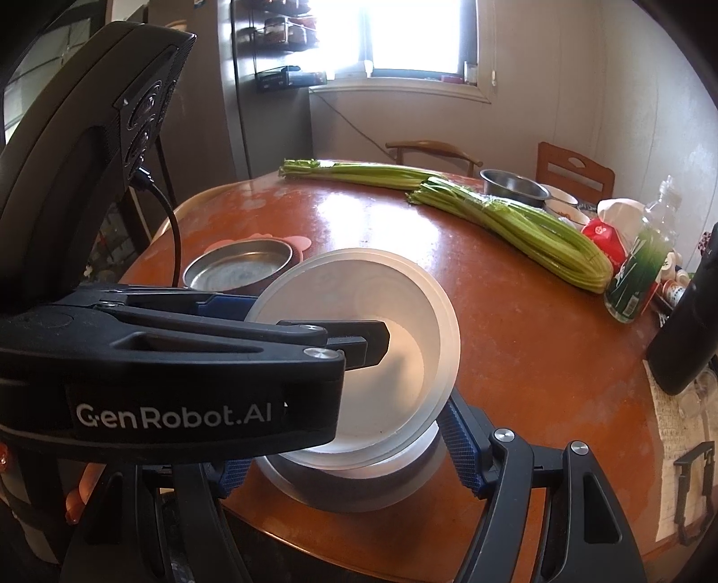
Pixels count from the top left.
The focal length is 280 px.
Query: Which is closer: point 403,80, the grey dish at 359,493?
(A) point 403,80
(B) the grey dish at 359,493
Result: B
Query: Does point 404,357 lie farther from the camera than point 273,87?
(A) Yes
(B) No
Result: B
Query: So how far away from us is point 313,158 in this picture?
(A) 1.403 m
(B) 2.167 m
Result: A
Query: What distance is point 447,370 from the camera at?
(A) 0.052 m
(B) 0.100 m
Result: B
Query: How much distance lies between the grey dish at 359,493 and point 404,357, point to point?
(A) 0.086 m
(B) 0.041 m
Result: A
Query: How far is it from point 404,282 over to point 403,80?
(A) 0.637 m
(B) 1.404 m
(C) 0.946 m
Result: B
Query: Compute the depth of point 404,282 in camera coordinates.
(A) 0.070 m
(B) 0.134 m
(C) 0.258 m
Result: B
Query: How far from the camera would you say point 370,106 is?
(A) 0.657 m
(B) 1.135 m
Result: B
